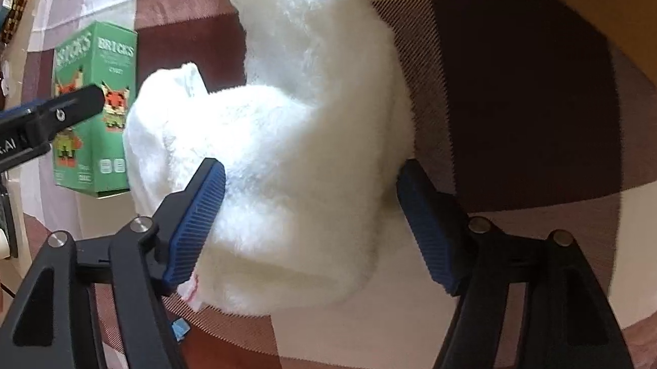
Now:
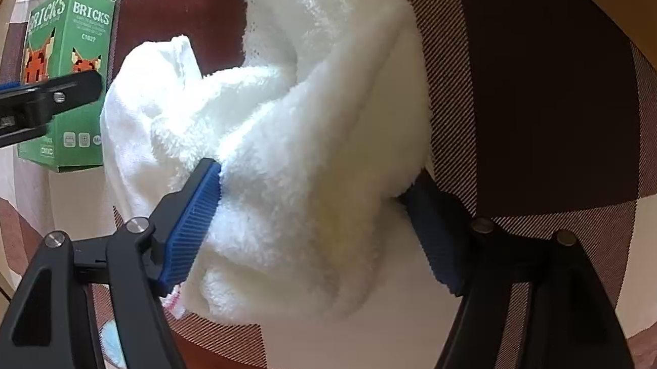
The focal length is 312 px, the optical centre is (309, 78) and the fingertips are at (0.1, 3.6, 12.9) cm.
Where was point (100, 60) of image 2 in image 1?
[128, 91]
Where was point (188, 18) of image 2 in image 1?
[195, 46]
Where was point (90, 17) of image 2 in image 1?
[115, 51]
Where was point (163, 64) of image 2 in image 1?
[175, 87]
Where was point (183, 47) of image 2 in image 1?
[192, 73]
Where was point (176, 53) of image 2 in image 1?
[186, 78]
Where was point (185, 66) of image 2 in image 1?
[194, 89]
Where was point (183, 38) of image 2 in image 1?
[192, 65]
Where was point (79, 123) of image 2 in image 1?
[112, 149]
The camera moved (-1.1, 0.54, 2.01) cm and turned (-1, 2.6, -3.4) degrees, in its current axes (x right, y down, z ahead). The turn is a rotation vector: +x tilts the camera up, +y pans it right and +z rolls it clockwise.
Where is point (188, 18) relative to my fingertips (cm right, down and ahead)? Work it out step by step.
Same point in image 1: (195, 46)
Lens distortion: too large to triangulate
Estimated depth ≈ 15.9 cm
Right of the camera ≈ -6.6 cm
Down from the camera ≈ -3.2 cm
Offset = (right, down, depth) − fingertips = (-6.6, -3.2, 15.9) − (0.1, 3.6, 12.9) = (-6.7, -6.8, 3.0) cm
Would closing now pinch that exact spot? no
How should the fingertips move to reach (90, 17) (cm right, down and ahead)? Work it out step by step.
Same point in image 1: (115, 51)
Lens distortion: too large to triangulate
Estimated depth ≈ 15.5 cm
Right of the camera ≈ -13.5 cm
Down from the camera ≈ -3.7 cm
Offset = (right, down, depth) − fingertips = (-13.5, -3.7, 15.5) − (0.1, 3.6, 12.9) = (-13.6, -7.3, 2.6) cm
Would closing now pinch that exact spot? no
